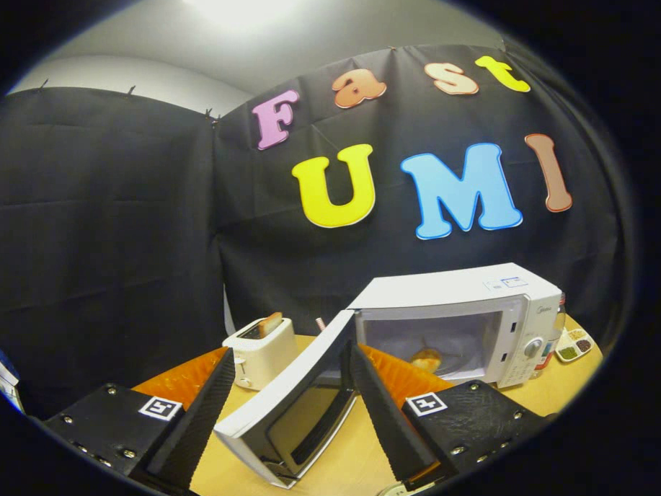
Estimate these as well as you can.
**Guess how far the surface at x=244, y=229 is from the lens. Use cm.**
Estimated at 97.4 cm.

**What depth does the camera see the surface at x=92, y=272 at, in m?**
Approximately 0.456 m.

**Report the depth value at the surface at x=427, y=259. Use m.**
About 0.700 m from the camera.

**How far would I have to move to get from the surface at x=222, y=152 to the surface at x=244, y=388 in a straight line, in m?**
Close to 1.171 m.

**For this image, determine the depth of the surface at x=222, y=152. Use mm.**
1021 mm from the camera.

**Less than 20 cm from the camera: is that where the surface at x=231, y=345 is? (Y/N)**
N

